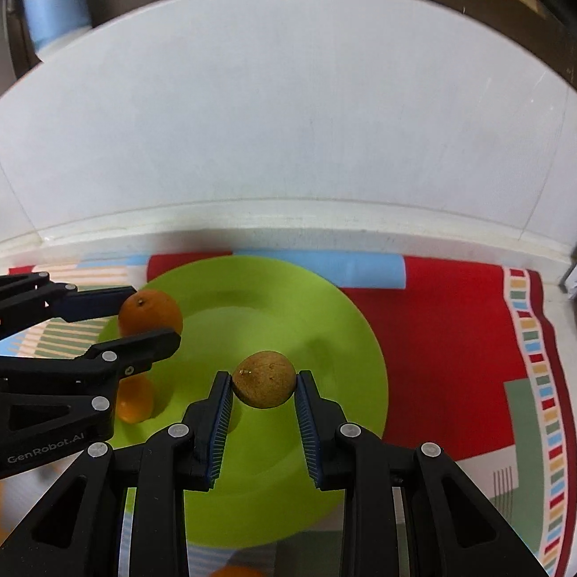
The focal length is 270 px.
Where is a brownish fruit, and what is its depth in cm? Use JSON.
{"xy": [264, 385], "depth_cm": 10.4}
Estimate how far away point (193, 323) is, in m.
0.211
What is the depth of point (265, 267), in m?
0.225
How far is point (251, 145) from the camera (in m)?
0.179
